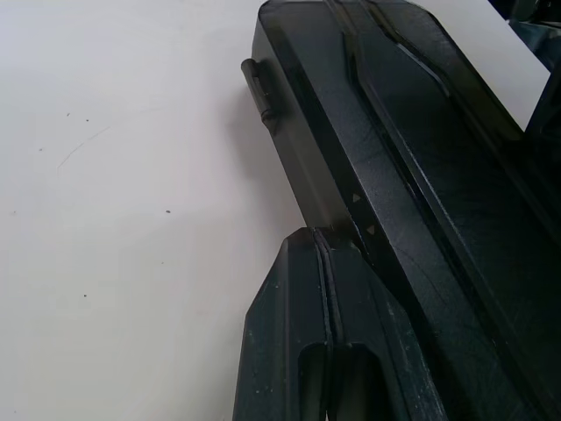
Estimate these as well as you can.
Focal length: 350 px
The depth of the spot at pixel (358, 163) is 9.1 centimetres.
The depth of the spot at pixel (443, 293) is 7.6 centimetres.
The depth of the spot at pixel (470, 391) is 6.7 centimetres.
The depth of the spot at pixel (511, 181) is 9.7 centimetres.
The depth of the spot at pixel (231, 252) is 11.2 centimetres.
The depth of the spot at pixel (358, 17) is 12.5 centimetres.
